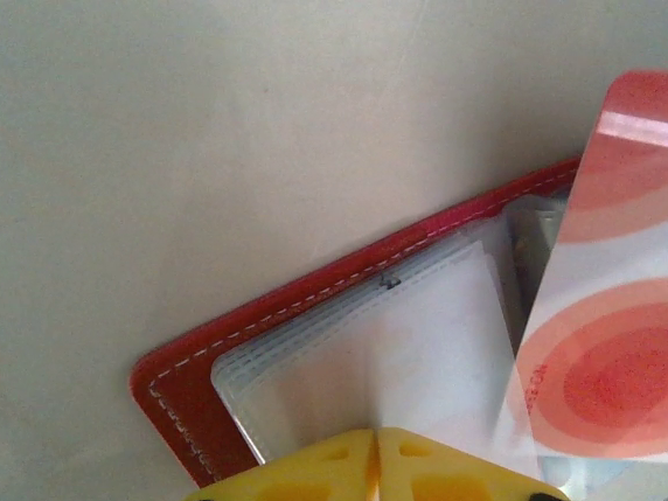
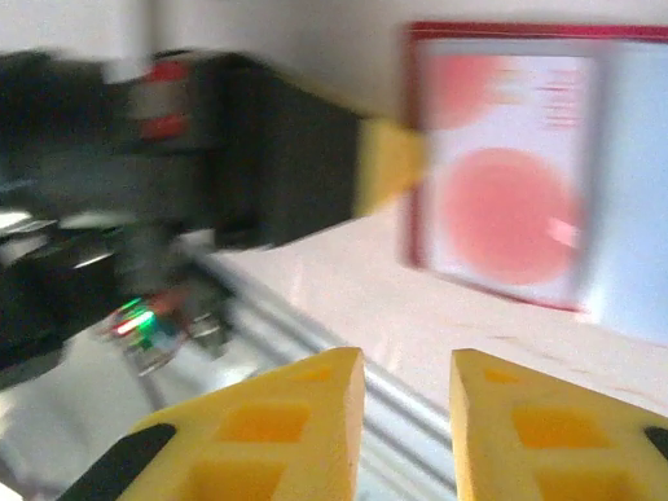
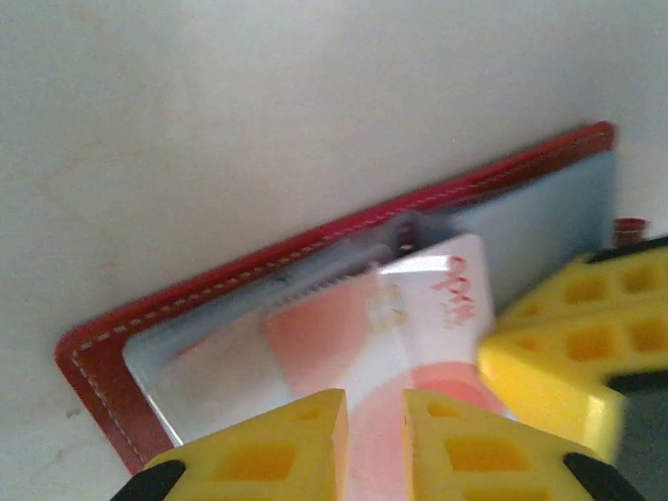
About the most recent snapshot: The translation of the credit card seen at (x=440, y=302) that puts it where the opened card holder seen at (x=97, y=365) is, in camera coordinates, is 7.4 cm left, 1.0 cm down and 2.2 cm back.
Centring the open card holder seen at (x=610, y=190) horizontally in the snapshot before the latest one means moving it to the left.
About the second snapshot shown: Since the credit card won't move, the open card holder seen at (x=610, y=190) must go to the left in the image to meet it.
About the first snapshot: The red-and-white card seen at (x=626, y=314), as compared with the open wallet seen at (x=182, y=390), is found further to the right in the image.
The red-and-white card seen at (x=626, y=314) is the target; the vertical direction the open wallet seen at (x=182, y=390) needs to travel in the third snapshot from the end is up.
